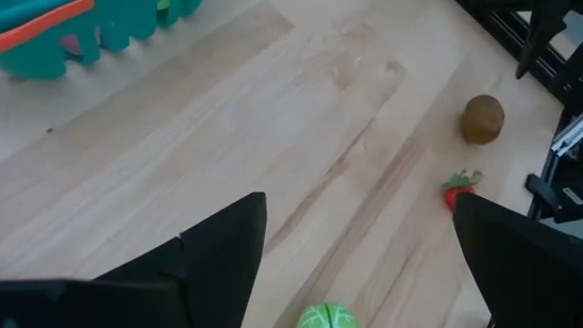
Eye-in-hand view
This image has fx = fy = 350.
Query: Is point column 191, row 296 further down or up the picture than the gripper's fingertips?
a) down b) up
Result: a
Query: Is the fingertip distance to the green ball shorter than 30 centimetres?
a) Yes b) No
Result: a
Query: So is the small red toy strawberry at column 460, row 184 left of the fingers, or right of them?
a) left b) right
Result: b
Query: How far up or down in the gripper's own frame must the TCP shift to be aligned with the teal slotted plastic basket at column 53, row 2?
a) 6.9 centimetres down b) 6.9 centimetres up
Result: b
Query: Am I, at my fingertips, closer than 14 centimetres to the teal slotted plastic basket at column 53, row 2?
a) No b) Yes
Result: a
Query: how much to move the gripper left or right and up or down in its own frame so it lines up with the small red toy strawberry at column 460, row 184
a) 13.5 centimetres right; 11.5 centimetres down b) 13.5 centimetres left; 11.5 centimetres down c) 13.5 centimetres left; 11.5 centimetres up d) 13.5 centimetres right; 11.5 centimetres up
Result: a
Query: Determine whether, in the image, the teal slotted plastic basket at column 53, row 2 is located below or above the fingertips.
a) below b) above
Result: b
